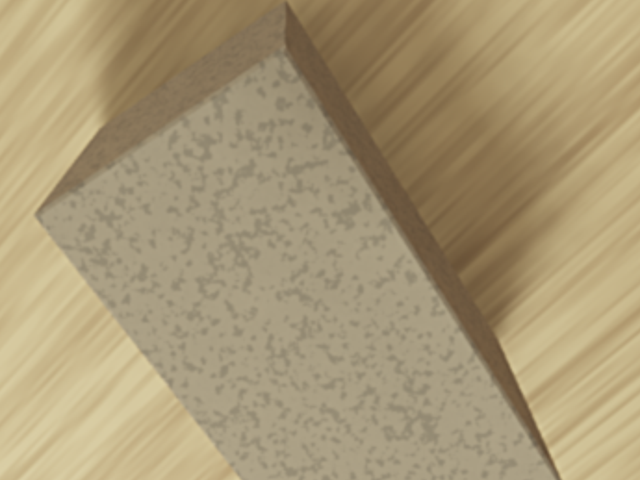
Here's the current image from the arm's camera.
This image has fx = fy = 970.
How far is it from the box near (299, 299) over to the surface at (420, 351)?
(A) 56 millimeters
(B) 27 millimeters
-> B
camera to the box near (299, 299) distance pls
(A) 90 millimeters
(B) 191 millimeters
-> B
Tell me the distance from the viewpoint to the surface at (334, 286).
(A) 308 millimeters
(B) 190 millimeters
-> B
